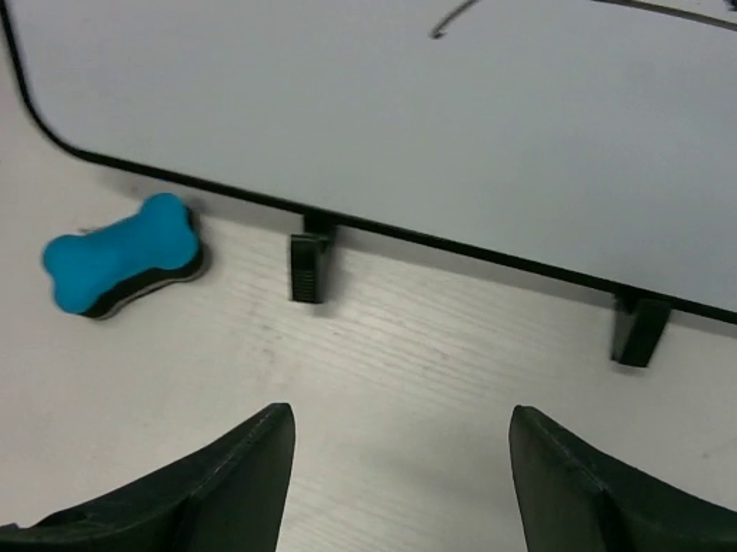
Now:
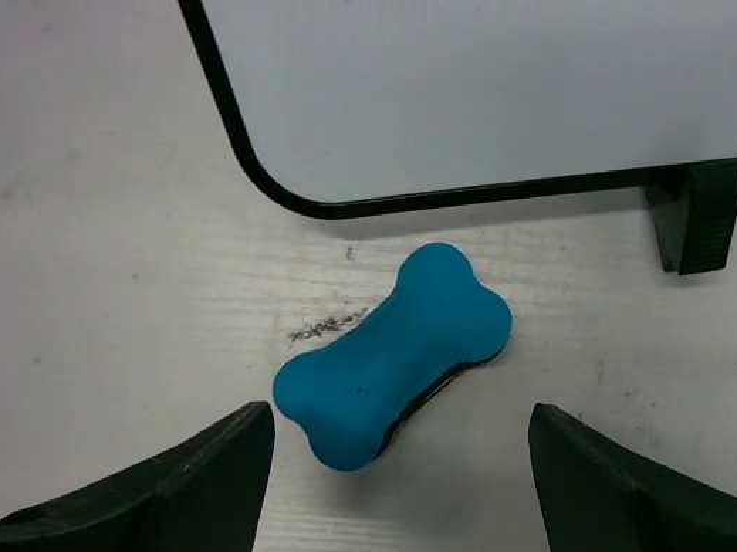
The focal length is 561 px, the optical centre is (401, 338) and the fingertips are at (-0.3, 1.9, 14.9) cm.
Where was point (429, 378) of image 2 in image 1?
[135, 270]
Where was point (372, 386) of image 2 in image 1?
[102, 266]
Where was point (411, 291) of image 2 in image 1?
[144, 217]
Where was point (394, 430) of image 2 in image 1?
[114, 302]
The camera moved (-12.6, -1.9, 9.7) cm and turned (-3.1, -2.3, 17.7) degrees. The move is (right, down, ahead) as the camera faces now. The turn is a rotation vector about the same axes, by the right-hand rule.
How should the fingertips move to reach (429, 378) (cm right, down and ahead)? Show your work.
In image 1: (135, 270)
Lens distortion: small
Corrected for the turn = (135, 270) rotated by (3.1, 2.3, -17.7) degrees = (148, 321)
Parallax in x = 148 - 429 = -281 px
Pixels from centre = 148 - 401 = -253 px
Depth = (focal length * move right - pixels from centre * move ahead) / parallax = (561 * (-12.6) - (-253) * 9.7) / (-281) = (-7068.6 - (-2454.1)) / (-281) = -4614.5 / (-281) = 16.4 cm
Right of the camera = (x - centre x) * depth / focal length = (429 - 401) * 16.4 / 561 = 0.8 cm
Down from the camera = (y - centre y) * depth / focal length = (378 - 338) * 16.4 / 561 = 1.2 cm
From the fingertips = (right, down, depth) - fingertips = (0.8, 1.2, 16.4) - (-0.3, 1.9, 14.9) = (1.1, -0.7, 1.5) cm
Between the fingers? maybe
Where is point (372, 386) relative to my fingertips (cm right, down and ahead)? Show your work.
In image 1: (102, 266)
Lens distortion: small
Corrected for the turn = (102, 266) rotated by (3.1, 2.3, -17.7) degrees = (117, 327)
Parallax in x = 117 - 372 = -255 px
Pixels from centre = 117 - 401 = -284 px
Depth = (focal length * move right - pixels from centre * move ahead) / parallax = (561 * (-12.6) - (-284) * 9.7) / (-255) = (-7068.6 - (-2754.8)) / (-255) = -4313.8 / (-255) = 16.9 cm
Right of the camera = (x - centre x) * depth / focal length = (372 - 401) * 16.9 / 561 = -0.9 cm
Down from the camera = (y - centre y) * depth / focal length = (386 - 338) * 16.9 / 561 = 1.4 cm
From the fingertips = (right, down, depth) - fingertips = (-0.9, 1.4, 16.9) - (-0.3, 1.9, 14.9) = (-0.6, -0.5, 2.0) cm
Between the fingers? no
